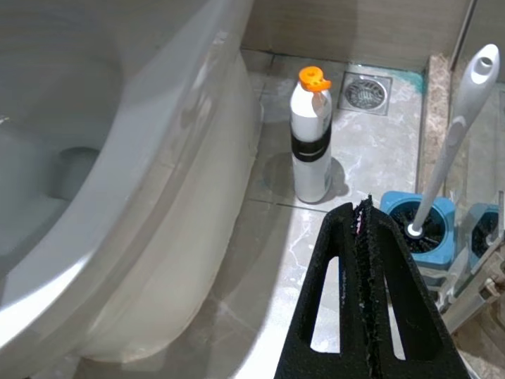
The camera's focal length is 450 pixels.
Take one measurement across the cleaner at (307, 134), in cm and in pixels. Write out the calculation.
Physical size ≈ 5.7 cm
Opposite edges: (291, 134), (330, 134)
Size in the image = 330 - 291 = 39 px
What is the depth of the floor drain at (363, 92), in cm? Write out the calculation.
Physical size ≈ 9.3 cm
Opposite edges: (342, 89), (388, 96)
Size in the image = sqrt((388 - 342)^2 + (96 - 89)^2) = 47 px
Distance from the camera = focal length * physical size / size in the image = 450 * 9.3 / 47 = 89.0 cm
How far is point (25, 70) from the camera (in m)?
0.51
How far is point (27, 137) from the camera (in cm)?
55.2
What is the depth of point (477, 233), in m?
0.47
